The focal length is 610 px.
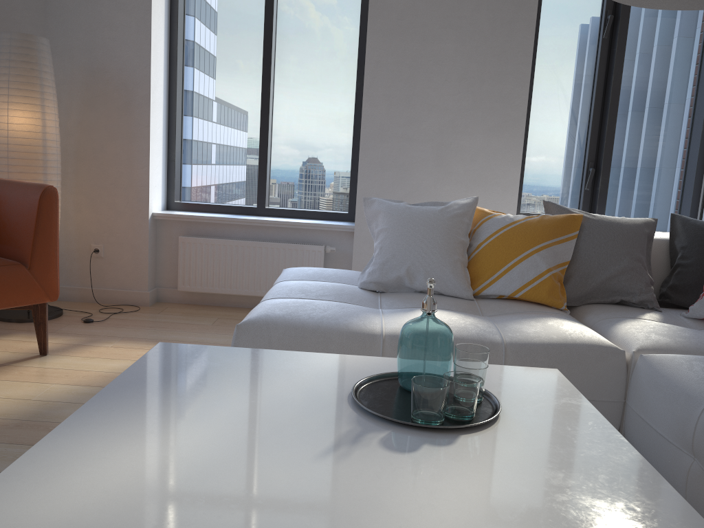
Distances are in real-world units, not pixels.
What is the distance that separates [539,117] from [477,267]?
195 cm

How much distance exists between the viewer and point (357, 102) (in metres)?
4.05

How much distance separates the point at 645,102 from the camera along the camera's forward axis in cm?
413

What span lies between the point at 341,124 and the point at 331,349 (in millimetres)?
2484

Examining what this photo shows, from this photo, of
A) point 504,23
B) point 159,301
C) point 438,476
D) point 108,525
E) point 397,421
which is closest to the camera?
point 108,525

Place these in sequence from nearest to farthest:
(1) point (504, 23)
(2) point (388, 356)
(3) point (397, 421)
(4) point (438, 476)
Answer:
1. (4) point (438, 476)
2. (3) point (397, 421)
3. (2) point (388, 356)
4. (1) point (504, 23)

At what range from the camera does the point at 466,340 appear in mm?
2065

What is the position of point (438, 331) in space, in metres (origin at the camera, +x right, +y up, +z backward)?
(0.20, -0.15, -1.37)

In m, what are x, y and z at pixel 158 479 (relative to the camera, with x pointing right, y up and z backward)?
(-0.30, -0.34, -0.95)

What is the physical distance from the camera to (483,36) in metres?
3.65

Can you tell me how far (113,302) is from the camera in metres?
3.92

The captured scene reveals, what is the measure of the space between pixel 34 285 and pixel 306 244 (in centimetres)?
166

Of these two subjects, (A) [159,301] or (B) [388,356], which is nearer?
(B) [388,356]

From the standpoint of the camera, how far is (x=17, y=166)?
324 cm

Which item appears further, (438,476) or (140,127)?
(140,127)

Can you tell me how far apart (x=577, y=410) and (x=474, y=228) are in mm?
1506

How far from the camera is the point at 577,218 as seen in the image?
274 centimetres

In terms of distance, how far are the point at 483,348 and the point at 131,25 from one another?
128 inches

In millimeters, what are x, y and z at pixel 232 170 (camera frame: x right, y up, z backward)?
(-833, 651, -4258)

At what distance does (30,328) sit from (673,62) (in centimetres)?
432

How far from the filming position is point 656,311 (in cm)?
262

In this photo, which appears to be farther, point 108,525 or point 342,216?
point 342,216

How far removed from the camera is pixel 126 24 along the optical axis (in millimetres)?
3679
